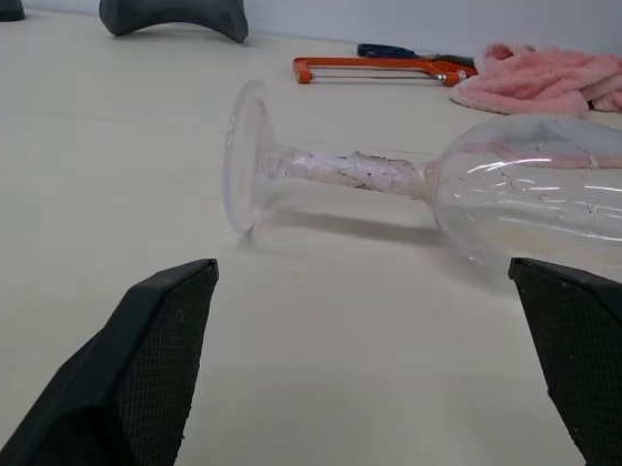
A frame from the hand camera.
Of pixel [321, 275] and pixel [158, 296], which sits deeper in the scene?
1. pixel [158, 296]
2. pixel [321, 275]

2.

Could you estimate how far pixel [168, 284] is from the camera?
1. 3 inches
2. 2 inches
3. 4 inches

1.

Compute the depth of pixel [337, 243] in camera coordinates.
1. 8 inches
2. 4 inches

1.

6.4 inches: is pixel [602, 415] farther than that from the camera?
1. No
2. Yes

1.

What is the distance between the camera and pixel [484, 57]?
1. 12 inches
2. 35 inches
3. 20 inches
4. 61 inches

3.

